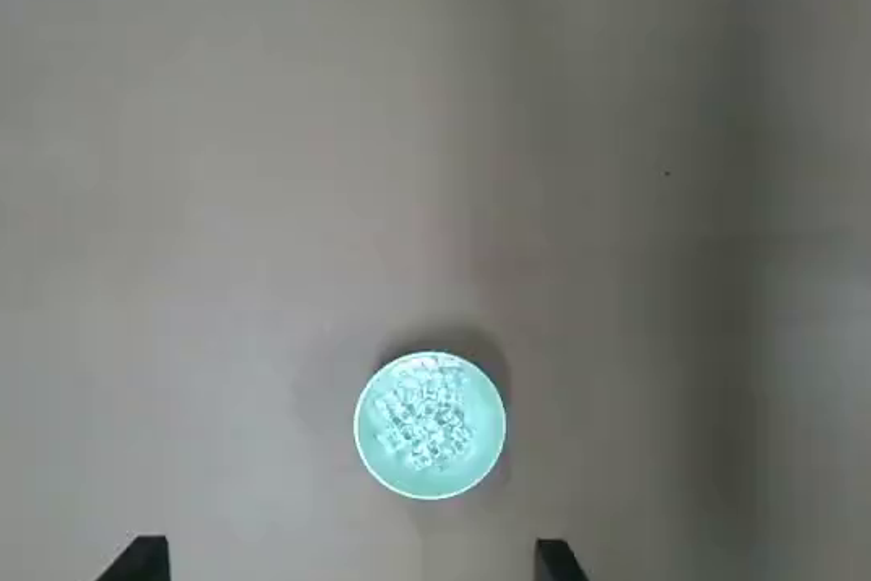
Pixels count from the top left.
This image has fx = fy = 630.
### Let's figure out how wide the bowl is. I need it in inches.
5.4 inches.

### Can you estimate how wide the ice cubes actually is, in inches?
3.2 inches.

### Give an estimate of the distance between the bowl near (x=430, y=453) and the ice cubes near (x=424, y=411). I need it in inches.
1.6 inches.

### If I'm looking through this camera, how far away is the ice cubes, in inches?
23.4 inches.

